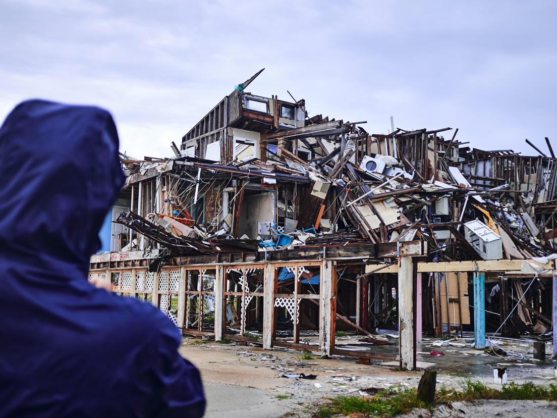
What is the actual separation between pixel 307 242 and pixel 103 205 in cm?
1595

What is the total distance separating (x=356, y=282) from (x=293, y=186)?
4.38 metres

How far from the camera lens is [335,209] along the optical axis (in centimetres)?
2211

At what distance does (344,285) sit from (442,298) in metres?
4.03

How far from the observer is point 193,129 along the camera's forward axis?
102 ft

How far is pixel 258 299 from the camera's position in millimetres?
22908

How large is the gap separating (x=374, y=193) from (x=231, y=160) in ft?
26.3

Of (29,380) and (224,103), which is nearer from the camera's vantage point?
(29,380)

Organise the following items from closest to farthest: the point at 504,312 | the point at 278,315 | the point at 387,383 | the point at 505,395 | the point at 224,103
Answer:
the point at 505,395 → the point at 387,383 → the point at 504,312 → the point at 278,315 → the point at 224,103

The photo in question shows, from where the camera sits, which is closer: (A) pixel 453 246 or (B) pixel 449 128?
(A) pixel 453 246

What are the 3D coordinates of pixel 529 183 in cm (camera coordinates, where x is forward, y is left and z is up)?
(3225, -1433, 146)

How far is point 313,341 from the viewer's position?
1749 centimetres

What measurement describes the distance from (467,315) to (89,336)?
21030 millimetres

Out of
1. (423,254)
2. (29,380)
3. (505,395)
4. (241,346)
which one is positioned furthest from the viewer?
(241,346)

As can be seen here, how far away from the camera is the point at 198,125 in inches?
1206

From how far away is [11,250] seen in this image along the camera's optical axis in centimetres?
130

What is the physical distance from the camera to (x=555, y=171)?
32.0 meters

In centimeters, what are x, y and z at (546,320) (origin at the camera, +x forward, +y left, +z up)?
(1962, -931, -388)

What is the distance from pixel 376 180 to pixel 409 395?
17761 millimetres

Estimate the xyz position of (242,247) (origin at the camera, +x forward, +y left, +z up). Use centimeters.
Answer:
(1670, 108, -116)

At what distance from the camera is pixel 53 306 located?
1296 mm

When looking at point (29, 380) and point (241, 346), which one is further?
point (241, 346)

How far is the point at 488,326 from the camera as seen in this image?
70.6 feet
